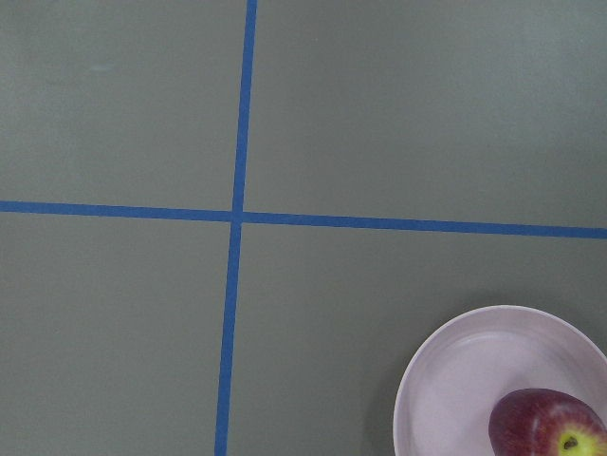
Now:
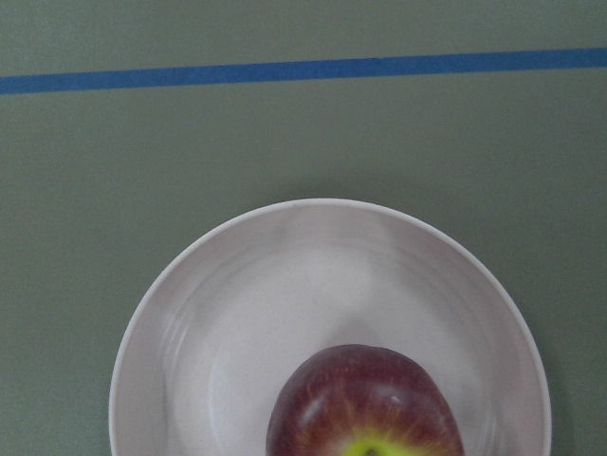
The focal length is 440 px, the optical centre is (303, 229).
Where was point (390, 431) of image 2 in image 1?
[582, 428]
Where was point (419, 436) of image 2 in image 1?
[596, 429]
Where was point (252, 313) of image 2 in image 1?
[459, 370]
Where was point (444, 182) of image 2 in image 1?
[561, 297]
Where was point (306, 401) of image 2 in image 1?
[534, 412]
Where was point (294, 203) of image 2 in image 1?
[495, 306]
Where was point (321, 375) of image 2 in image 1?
[538, 400]
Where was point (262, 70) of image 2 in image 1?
[457, 226]
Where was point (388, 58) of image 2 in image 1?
[527, 225]
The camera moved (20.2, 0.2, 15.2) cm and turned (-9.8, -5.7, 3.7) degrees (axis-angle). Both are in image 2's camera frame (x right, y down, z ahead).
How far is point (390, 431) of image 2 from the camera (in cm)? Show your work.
In image 1: (582, 428)
Lens distortion: small
Corrected for the turn = (582, 428) rotated by (9.8, 5.7, -3.7) degrees = (639, 334)
Shift in x = 639 − 390 = 249 px
Pixels from centre = 639 − 303 = 336 px
Depth = (focal length × move right − pixels from centre × move ahead) ÷ shift = (440 × 20.2 − 336 × 15.2) ÷ 249 = (8888 − 5107.2) ÷ 249 = 3780.8 ÷ 249 = 15.2 cm
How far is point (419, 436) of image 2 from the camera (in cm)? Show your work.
In image 1: (596, 429)
Lens distortion: small
Corrected for the turn = (596, 429) rotated by (9.8, 5.7, -3.7) degrees = (654, 335)
Shift in x = 654 − 419 = 235 px
Pixels from centre = 654 − 303 = 351 px
Depth = (focal length × move right − pixels from centre × move ahead) ÷ shift = (440 × 20.2 − 351 × 15.2) ÷ 235 = (8888 − 5335.2) ÷ 235 = 3552.8 ÷ 235 = 15.1 cm
